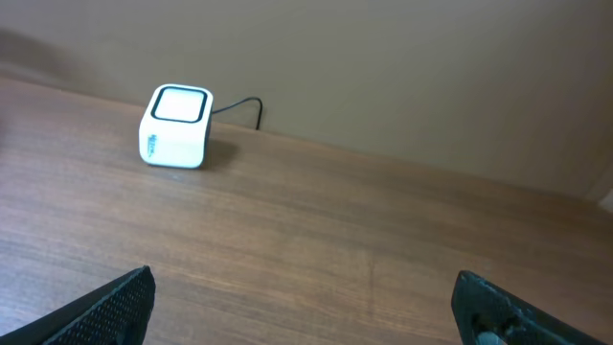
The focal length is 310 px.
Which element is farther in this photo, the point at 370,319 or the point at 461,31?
the point at 461,31

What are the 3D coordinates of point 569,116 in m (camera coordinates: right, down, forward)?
(0.472, -0.097, 0.546)

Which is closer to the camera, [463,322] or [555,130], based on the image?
[463,322]

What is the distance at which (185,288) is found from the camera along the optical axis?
28.3 centimetres

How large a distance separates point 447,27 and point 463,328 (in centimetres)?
53.3

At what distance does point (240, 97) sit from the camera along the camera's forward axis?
0.60m

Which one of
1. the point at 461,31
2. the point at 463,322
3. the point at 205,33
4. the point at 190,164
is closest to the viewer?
the point at 463,322

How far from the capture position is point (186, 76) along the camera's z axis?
598 millimetres

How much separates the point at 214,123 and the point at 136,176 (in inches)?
9.21

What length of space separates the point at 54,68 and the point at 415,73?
0.71 m

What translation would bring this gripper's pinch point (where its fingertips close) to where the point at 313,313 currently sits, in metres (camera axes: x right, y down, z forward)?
(0.009, 0.096, 0.190)

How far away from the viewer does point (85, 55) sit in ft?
1.98

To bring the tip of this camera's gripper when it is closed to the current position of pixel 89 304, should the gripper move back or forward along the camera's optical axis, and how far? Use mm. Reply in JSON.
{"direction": "back", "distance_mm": 26}

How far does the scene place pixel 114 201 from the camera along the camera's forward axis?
0.37m

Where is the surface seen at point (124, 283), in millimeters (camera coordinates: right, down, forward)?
(-47, 29, 80)

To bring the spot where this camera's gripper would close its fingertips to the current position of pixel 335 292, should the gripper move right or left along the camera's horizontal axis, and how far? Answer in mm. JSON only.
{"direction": "right", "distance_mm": 32}

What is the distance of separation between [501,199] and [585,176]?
197 millimetres

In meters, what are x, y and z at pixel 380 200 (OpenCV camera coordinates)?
(0.118, 0.045, 0.478)

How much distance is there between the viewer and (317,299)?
0.981 ft

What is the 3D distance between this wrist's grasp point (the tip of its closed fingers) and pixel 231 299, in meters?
0.21

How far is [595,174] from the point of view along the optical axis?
0.59 m

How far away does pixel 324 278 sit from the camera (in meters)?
0.32

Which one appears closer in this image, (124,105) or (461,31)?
(461,31)

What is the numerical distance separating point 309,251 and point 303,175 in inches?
6.67

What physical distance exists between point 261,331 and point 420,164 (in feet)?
1.57

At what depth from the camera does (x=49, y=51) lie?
0.61 meters

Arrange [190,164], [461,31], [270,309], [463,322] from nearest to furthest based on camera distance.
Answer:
1. [463,322]
2. [270,309]
3. [190,164]
4. [461,31]
